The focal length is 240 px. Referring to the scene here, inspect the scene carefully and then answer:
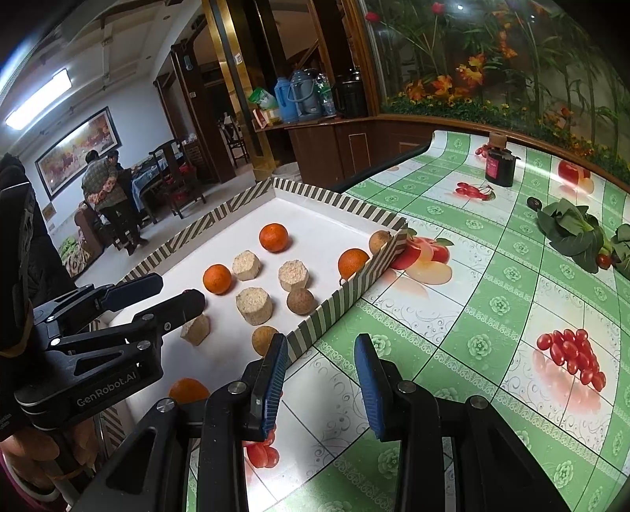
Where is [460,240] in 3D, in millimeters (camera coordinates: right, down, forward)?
(161, -45, 235)

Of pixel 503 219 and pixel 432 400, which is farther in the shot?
pixel 503 219

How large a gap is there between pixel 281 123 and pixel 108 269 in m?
2.741

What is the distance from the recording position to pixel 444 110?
2.796ft

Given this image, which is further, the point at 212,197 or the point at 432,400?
the point at 212,197

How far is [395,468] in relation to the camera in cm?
10.7

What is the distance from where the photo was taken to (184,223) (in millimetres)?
2490

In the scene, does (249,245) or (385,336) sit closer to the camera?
(385,336)

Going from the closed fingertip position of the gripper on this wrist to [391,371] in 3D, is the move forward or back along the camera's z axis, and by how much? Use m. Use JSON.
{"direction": "back", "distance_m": 0.045}

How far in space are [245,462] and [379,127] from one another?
1.462 metres

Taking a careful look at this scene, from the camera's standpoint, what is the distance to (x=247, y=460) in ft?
0.415

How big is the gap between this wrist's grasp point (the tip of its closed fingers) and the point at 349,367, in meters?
0.050

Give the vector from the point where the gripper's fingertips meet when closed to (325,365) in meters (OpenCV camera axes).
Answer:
(0.005, 0.026, 0.042)

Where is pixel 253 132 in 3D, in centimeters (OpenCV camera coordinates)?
(-55.7, -130.0, 180.3)

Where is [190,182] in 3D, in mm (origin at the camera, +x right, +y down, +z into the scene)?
(-1655, -1285, 2704)

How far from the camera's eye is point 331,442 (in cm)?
12.8

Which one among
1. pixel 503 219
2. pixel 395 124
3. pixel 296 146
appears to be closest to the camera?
pixel 503 219

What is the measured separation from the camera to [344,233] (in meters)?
0.271

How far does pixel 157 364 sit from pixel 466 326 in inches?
8.06

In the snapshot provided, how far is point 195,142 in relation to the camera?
2.959 m

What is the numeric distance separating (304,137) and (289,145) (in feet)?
1.737

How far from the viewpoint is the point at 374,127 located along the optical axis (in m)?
1.157

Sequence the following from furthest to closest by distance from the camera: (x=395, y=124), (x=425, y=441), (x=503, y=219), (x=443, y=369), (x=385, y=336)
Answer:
(x=395, y=124) → (x=503, y=219) → (x=385, y=336) → (x=443, y=369) → (x=425, y=441)

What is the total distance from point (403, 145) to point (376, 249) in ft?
4.012

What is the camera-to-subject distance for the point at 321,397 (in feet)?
0.500

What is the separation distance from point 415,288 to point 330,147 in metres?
1.346

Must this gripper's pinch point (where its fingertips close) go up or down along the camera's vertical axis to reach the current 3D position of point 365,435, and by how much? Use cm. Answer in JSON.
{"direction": "down", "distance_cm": 6.0}
